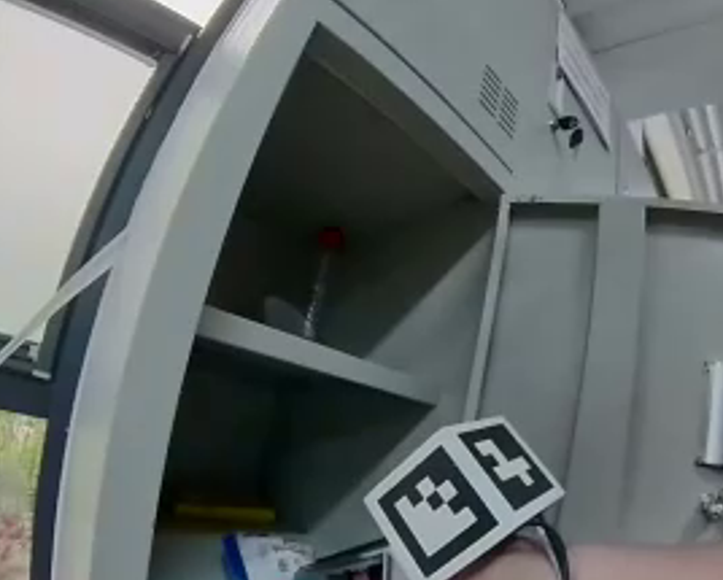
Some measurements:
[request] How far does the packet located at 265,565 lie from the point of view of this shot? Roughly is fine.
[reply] Around 26 cm.
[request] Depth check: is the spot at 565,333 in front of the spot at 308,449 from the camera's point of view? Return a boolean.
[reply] True
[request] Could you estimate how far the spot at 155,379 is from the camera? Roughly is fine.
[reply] Around 19 cm.
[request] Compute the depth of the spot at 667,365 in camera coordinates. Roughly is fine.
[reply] Around 29 cm.
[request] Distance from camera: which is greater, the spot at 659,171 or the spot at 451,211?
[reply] The spot at 659,171.
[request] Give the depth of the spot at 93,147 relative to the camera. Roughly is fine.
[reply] Around 83 cm.
